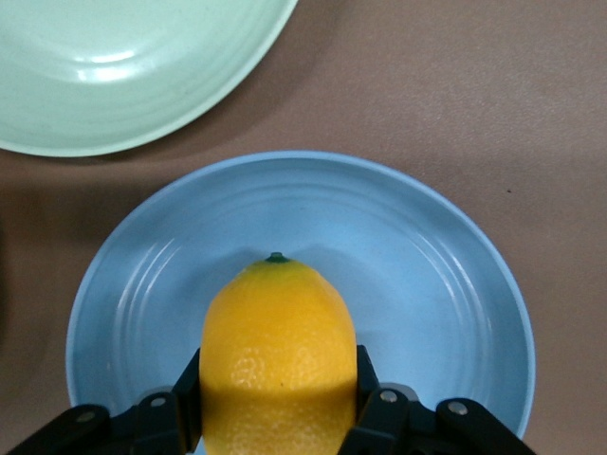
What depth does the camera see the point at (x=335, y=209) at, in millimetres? Around 156 millimetres.
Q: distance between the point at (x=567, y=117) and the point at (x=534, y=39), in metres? Around 0.035 metres.
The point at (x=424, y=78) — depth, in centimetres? Around 15.2 centimetres.
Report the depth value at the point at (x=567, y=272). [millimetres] Around 166 millimetres.
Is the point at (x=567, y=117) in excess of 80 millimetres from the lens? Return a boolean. True
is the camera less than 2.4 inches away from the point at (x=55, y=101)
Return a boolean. False
